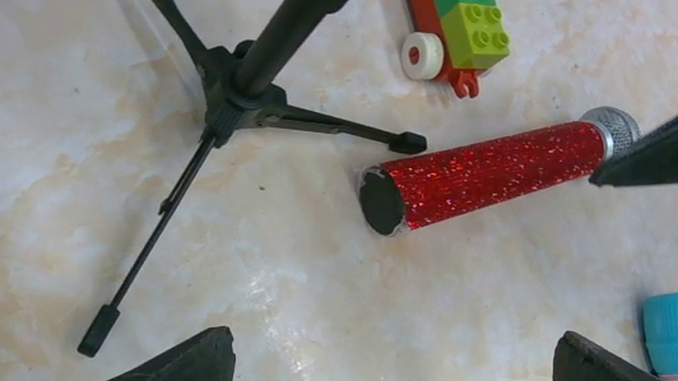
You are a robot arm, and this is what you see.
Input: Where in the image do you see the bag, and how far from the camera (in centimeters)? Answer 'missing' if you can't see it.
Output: missing
